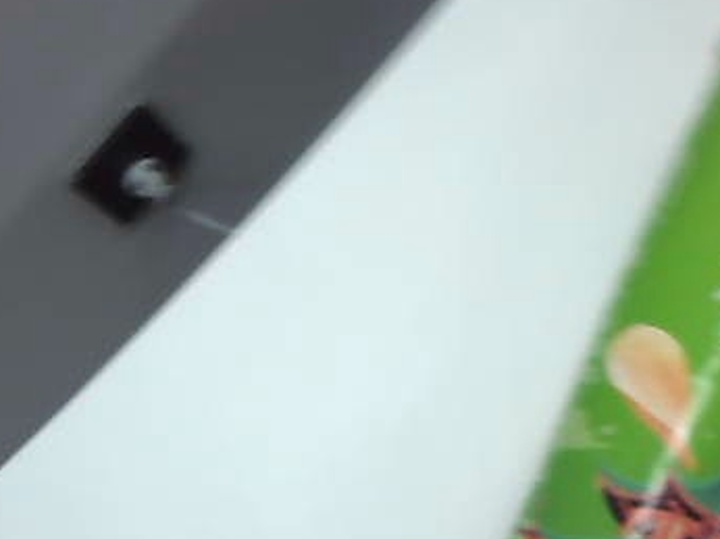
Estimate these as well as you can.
Please verify whether the lens is less than 45 cm from point (625,450).
Yes.

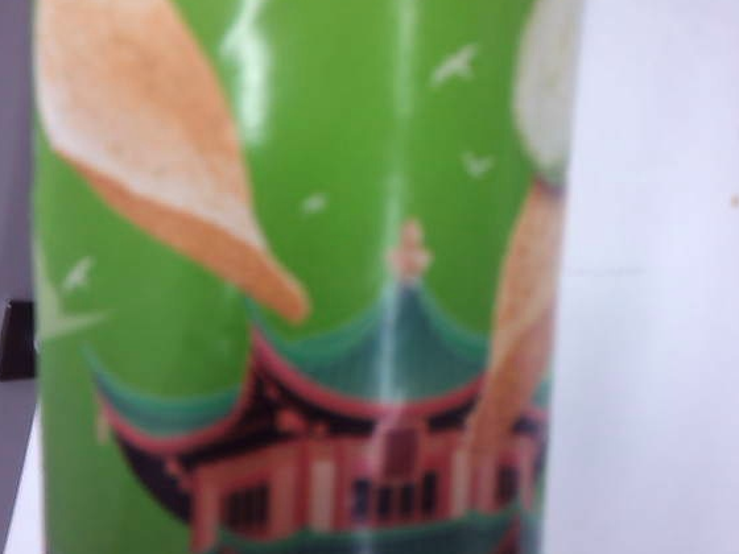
Please verify whether the lens is less than 10 cm from point (605,372).
No.

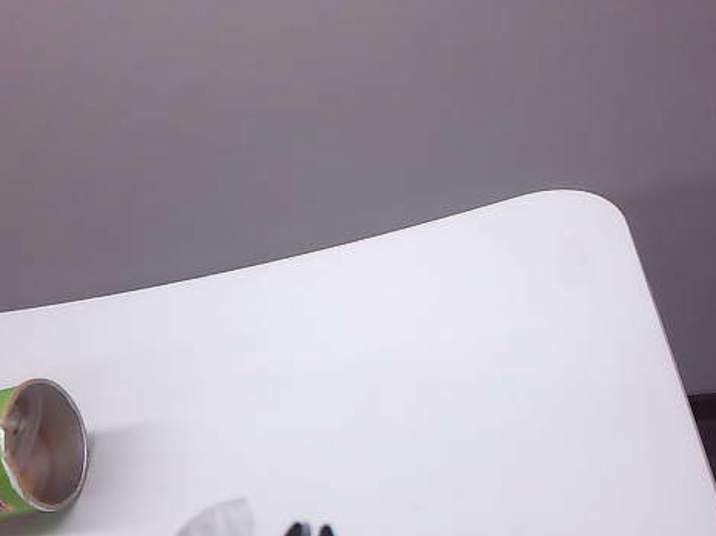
Please verify whether the lens is less than 20 cm from point (464,336).
No.

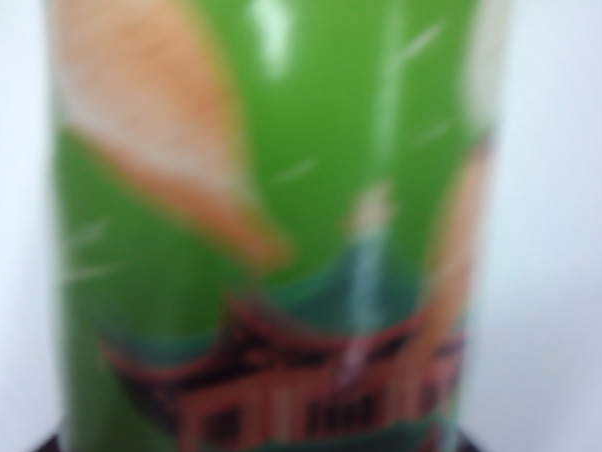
Please verify whether the lens is less than 20 cm from point (282,279).
Yes.

